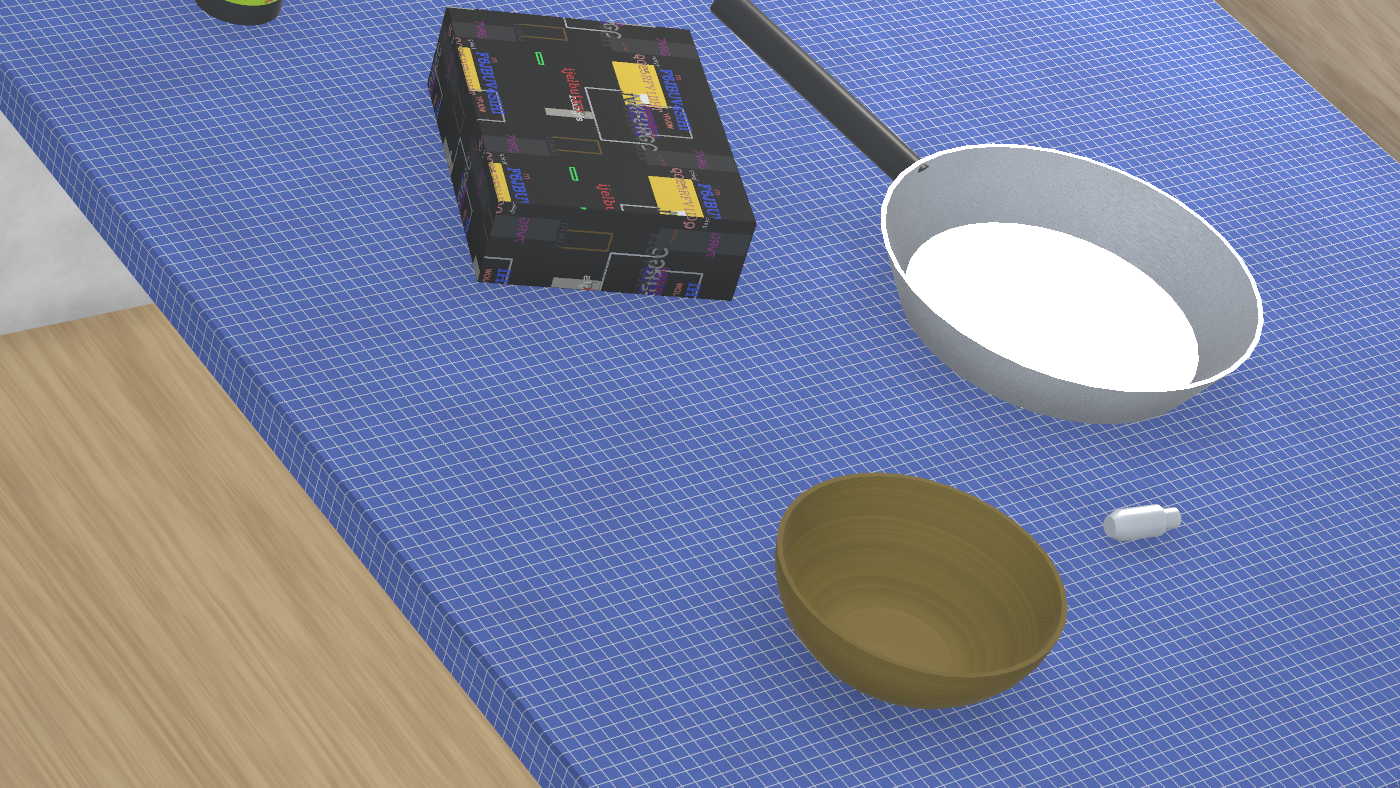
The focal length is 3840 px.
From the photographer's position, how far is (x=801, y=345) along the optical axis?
88.64 inches

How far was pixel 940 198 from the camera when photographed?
7.771ft

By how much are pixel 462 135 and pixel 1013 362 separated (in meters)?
0.35

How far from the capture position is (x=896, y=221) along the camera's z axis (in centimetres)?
232.1

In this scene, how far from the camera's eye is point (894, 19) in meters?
2.56

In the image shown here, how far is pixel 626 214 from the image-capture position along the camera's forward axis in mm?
2209

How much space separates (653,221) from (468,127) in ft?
0.43

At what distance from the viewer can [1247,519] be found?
2.23m

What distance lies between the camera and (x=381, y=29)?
7.874ft

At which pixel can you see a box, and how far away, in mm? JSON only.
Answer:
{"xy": [588, 156], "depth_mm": 2242}

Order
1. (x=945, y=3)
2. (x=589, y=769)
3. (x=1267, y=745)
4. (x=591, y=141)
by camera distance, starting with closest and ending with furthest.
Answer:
(x=589, y=769) < (x=1267, y=745) < (x=591, y=141) < (x=945, y=3)

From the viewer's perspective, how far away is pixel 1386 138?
2.59 metres

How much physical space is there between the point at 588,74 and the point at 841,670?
0.49 meters

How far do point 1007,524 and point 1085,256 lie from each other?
1.190 feet

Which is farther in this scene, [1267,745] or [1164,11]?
[1164,11]

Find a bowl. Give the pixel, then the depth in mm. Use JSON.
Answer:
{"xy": [916, 589], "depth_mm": 2088}

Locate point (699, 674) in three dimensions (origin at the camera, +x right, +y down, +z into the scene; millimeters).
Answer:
(0, 146, 2003)

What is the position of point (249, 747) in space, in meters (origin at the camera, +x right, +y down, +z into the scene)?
(-0.327, 0.256, 2.786)
